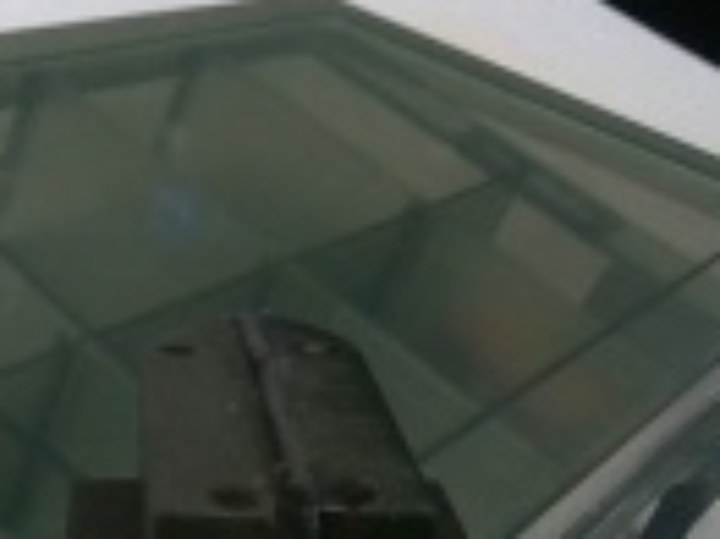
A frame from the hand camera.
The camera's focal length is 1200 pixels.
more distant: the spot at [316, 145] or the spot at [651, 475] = spot at [316, 145]
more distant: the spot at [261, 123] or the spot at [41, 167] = spot at [261, 123]
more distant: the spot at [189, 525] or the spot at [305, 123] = spot at [305, 123]
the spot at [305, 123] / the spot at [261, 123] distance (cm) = 1.1
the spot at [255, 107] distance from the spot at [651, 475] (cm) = 10.9
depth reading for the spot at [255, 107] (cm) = 25.5
